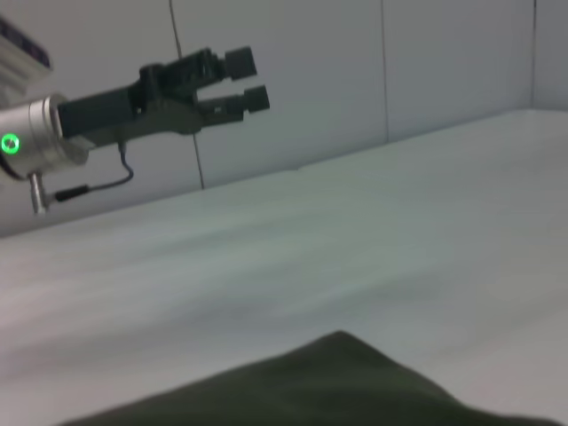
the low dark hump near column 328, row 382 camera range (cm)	33.5
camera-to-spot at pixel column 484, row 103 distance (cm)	114.1
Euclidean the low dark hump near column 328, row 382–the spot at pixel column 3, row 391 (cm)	23.3
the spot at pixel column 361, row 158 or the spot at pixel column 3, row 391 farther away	spot at pixel column 361, row 158
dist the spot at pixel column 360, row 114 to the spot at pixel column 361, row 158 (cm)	10.3
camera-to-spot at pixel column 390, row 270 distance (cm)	49.6
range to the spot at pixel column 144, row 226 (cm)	72.1
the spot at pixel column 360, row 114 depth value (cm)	100.6
